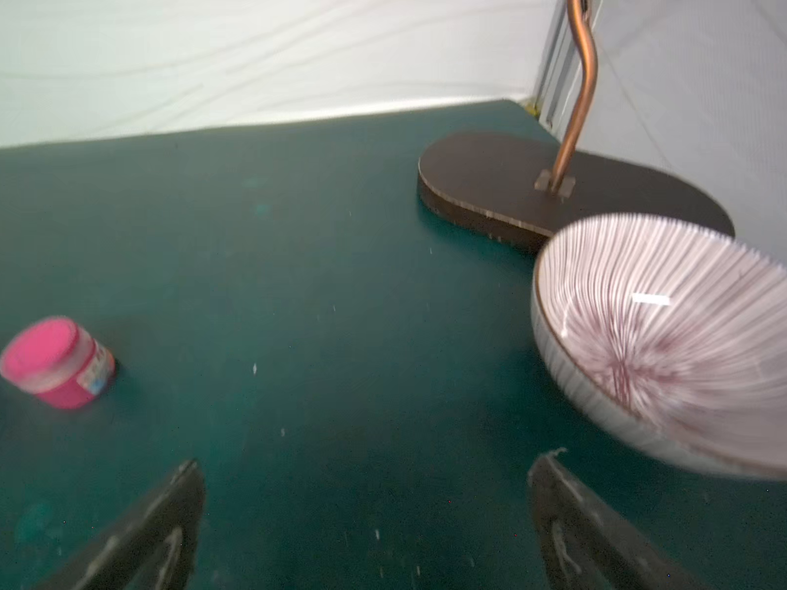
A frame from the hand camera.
1. For alignment with the striped bowl seen at (697, 347), what lateral step should the arm take, in inches?
The left/right displacement of the striped bowl seen at (697, 347) relative to the tool tip is 6.4 inches to the right.
2. For alignment with the labelled jar seen at (58, 363), what lateral step should the arm take, in inches?
The left/right displacement of the labelled jar seen at (58, 363) relative to the tool tip is 6.1 inches to the left.
3. How far forward must the end effector still travel before its fingertips draw level with the labelled jar seen at (58, 363), in inches?
The labelled jar seen at (58, 363) lies ahead of the gripper tips, along the gripper axis, by 2.8 inches.
4. Estimate how much forward motion is left before the fingertips draw level with the striped bowl seen at (697, 347). In inches, please.
In the gripper's forward direction, the gap from the tips to the striped bowl seen at (697, 347) measures 2.8 inches.
